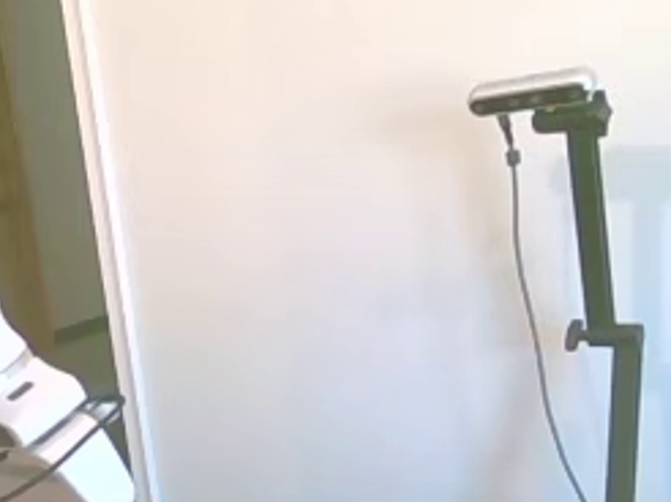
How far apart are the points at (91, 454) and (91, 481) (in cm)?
1.9
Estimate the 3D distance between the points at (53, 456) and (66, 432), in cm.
2.2
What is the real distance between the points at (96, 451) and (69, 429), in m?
0.03
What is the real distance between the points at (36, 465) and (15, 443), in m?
0.05
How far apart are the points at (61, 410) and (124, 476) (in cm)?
6.6
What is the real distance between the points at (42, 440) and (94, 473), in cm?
4.3
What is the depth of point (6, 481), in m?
0.86
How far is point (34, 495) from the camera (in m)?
0.84
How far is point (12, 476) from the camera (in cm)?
84.8
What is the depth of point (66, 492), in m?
0.78
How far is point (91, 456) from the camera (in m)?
0.76
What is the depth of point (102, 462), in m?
0.76
